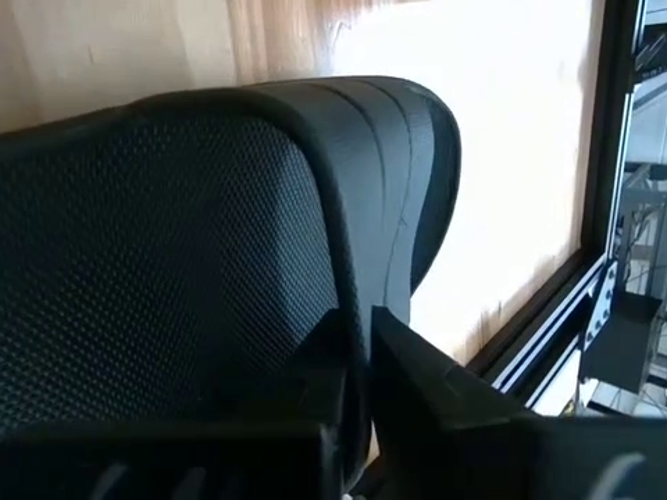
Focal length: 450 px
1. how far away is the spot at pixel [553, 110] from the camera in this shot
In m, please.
Roughly 0.286 m from the viewpoint.
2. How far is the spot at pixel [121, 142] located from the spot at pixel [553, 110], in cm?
Approximately 27.8 cm.
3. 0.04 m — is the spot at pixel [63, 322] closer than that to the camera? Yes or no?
no
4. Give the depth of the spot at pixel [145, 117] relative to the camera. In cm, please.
Looks like 8.7 cm.
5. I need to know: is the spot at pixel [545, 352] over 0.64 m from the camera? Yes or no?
no
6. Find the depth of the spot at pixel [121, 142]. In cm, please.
8.5 cm or so.
